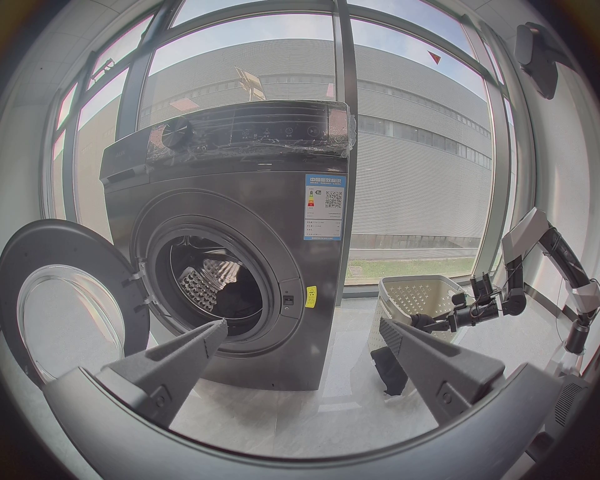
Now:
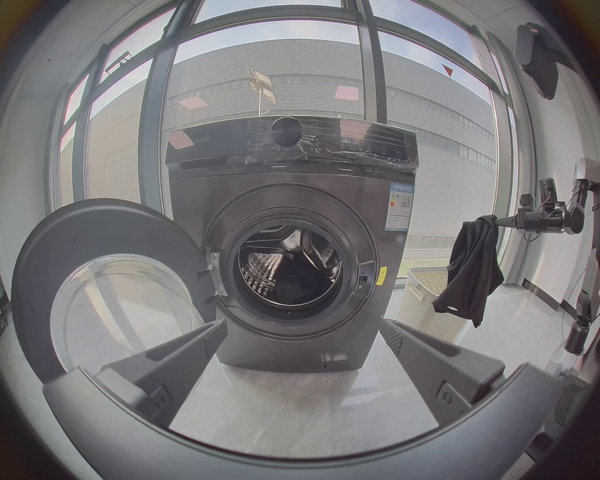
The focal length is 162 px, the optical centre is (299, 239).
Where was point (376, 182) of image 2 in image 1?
[284, 177]
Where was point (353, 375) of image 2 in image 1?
[309, 396]
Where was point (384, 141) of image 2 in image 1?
[290, 120]
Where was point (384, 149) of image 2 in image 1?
[289, 131]
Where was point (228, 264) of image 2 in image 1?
[152, 274]
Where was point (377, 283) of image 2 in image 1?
[307, 305]
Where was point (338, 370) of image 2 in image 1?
[291, 389]
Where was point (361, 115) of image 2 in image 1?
hidden
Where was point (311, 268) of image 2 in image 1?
hidden
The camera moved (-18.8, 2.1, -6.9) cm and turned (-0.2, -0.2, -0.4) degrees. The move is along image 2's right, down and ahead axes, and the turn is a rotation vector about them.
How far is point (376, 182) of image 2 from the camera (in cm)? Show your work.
Same point in image 1: (284, 177)
Lens distortion: too large to triangulate
Estimated depth ≈ 31.6 cm
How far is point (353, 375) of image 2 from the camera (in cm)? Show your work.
Same point in image 1: (309, 396)
Lens distortion: too large to triangulate
Estimated depth ≈ 52.7 cm
